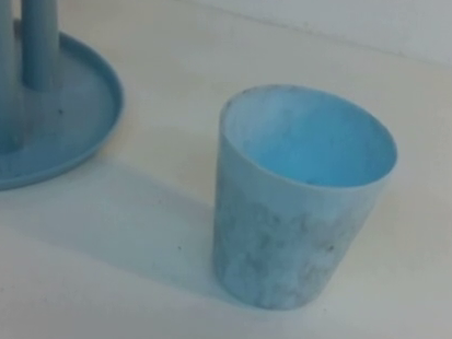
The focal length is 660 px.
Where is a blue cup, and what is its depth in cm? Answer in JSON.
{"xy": [296, 193], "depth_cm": 26.3}
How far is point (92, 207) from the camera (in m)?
0.360
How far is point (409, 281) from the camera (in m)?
0.367
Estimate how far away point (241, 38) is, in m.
0.545
